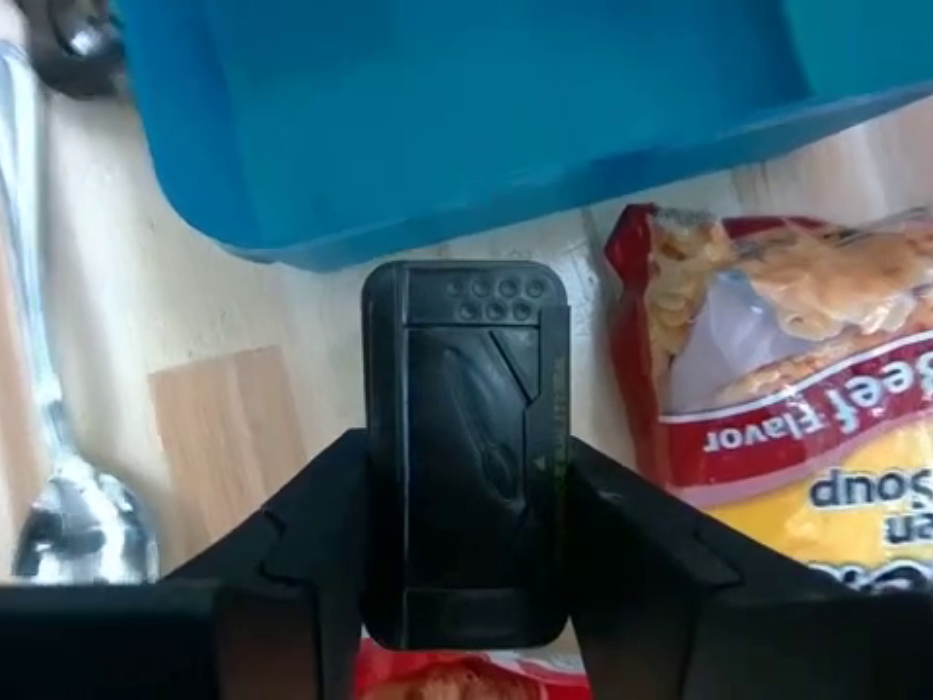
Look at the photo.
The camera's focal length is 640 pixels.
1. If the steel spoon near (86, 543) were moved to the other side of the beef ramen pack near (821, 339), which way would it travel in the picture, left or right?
right
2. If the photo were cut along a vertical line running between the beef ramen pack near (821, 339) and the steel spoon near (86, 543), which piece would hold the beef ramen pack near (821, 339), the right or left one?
right
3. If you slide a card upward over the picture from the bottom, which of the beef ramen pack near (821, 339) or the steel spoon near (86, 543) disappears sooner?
the steel spoon
